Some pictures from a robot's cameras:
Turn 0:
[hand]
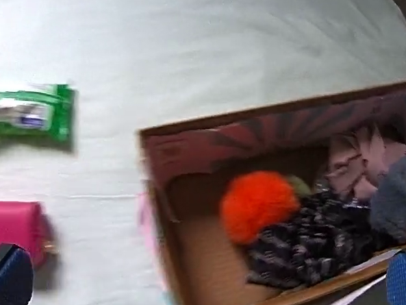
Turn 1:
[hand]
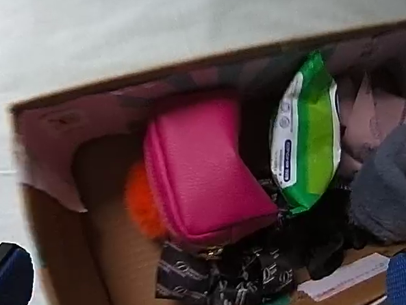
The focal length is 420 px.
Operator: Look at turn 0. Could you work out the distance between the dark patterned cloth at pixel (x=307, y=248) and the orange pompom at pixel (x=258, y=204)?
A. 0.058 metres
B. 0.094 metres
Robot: A
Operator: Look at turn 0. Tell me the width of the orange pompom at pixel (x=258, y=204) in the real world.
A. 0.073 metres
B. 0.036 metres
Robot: A
